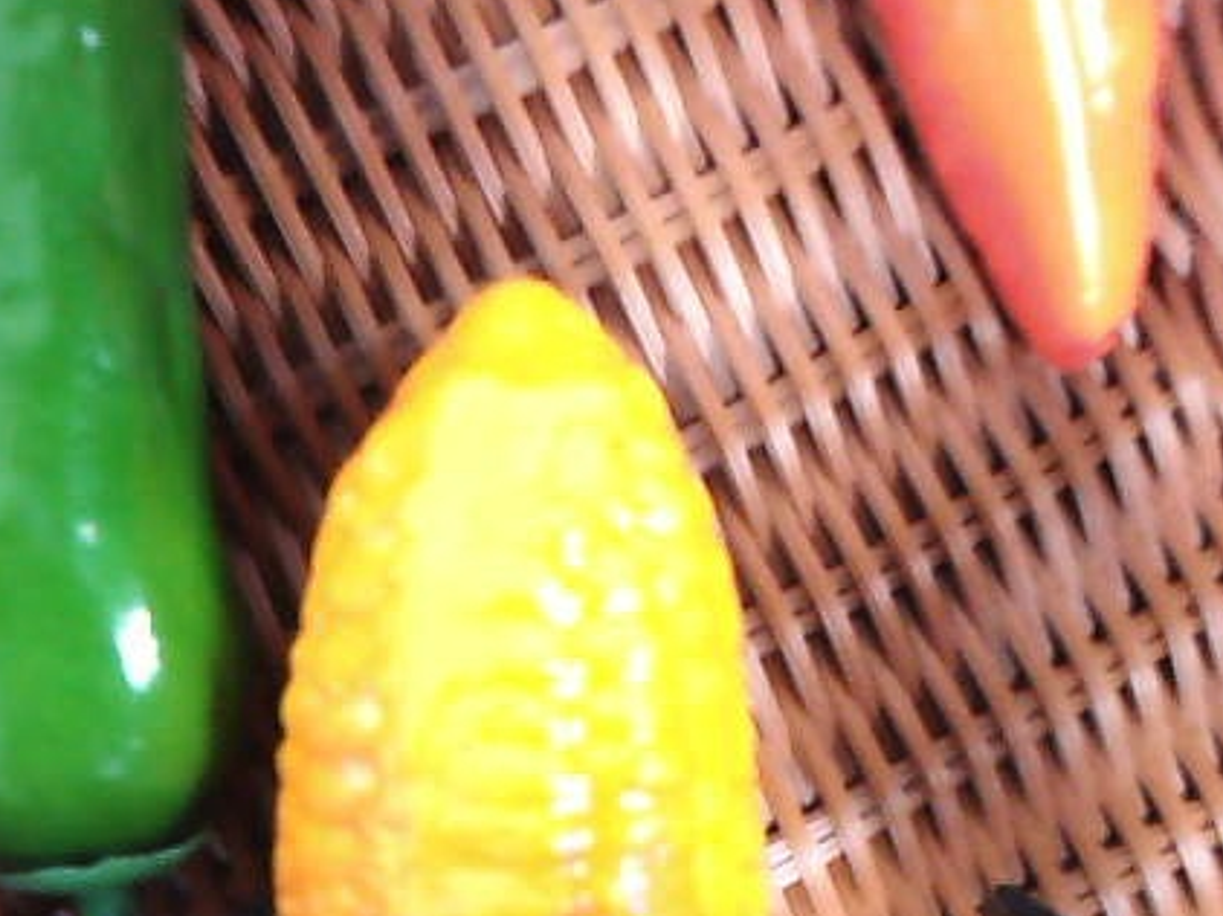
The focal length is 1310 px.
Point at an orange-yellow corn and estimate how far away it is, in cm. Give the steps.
Position in the image: (534, 873)
Opposite edges: (276, 812), (757, 787)
Size in the image = √((757 - 276)² + (812 - 787)²) = 482 px
Physical size ≈ 3.8 cm
Depth = focal length × physical size / size in the image = 1310 × 3.8 / 482 = 10.3 cm
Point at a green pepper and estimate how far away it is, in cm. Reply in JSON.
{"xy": [27, 410], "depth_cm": 11.3}
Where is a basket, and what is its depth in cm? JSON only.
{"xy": [998, 642], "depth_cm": 14.6}
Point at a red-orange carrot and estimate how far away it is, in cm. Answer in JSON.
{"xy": [1033, 91], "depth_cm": 12.4}
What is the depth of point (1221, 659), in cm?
14.6
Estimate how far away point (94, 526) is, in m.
0.114
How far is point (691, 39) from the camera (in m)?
0.142
